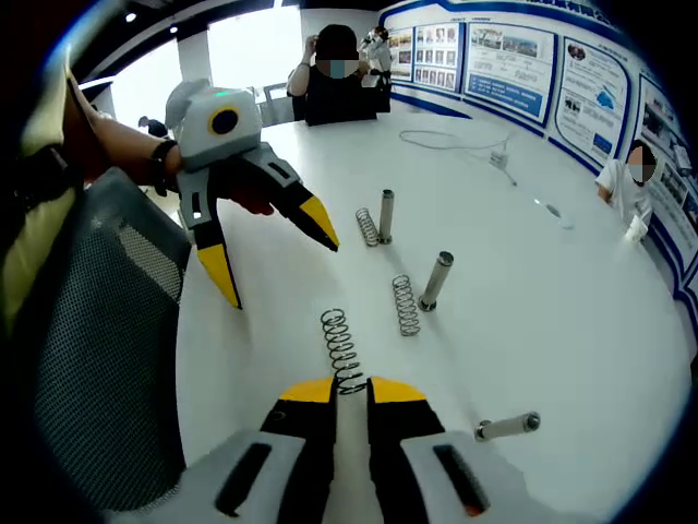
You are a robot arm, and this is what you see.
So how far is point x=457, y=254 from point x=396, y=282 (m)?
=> 0.079
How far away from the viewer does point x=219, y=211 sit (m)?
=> 0.293
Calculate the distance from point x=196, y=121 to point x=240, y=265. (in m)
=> 0.149
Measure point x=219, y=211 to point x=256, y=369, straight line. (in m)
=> 0.249
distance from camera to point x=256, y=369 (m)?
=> 0.151
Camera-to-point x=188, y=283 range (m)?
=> 0.205
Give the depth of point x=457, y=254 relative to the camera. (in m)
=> 0.226
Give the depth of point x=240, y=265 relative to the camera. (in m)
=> 0.220
